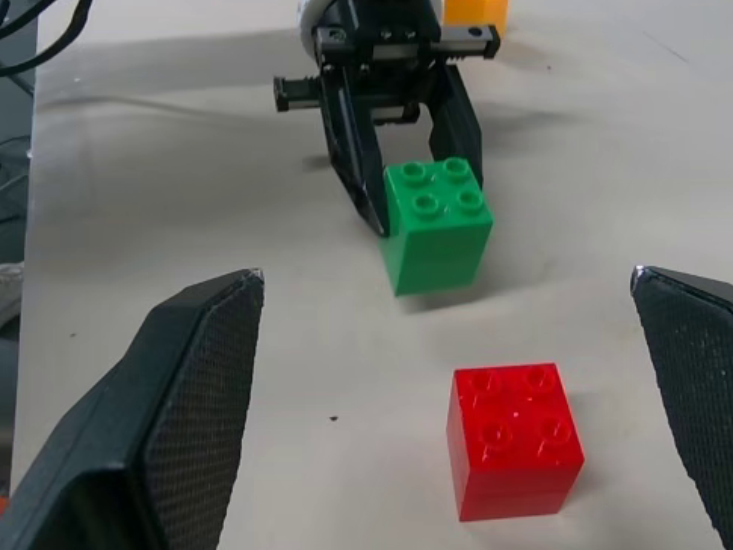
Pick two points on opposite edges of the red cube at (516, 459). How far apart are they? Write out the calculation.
Real size: about 4.3 cm
Edge pixels: (509, 366), (521, 515)
Size in the image = sqrt((521 - 509)^2 + (515 - 366)^2) = 149 px
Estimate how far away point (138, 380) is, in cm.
6.4
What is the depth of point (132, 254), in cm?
24.6
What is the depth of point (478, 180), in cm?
24.1
